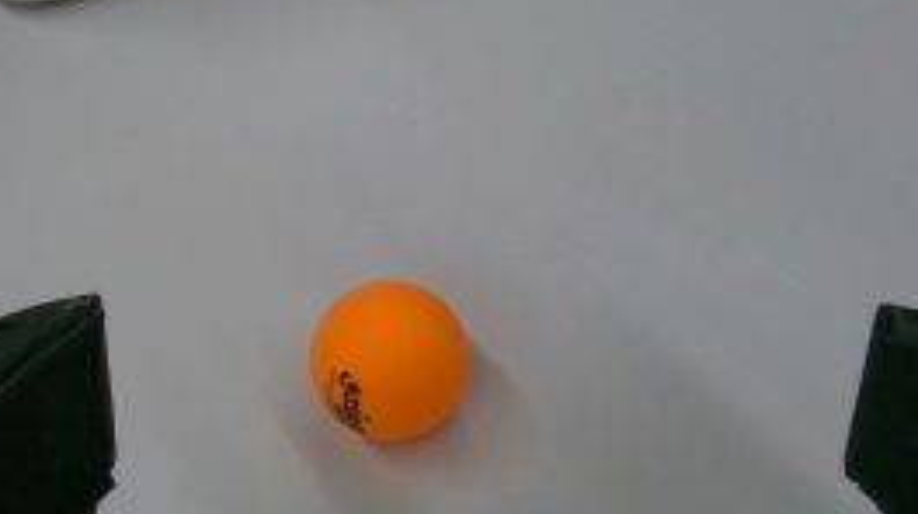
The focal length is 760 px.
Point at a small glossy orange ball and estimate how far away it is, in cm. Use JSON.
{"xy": [394, 359], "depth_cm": 17.7}
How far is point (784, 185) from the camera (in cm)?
25.2
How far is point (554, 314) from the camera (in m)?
0.22
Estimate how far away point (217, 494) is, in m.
0.19
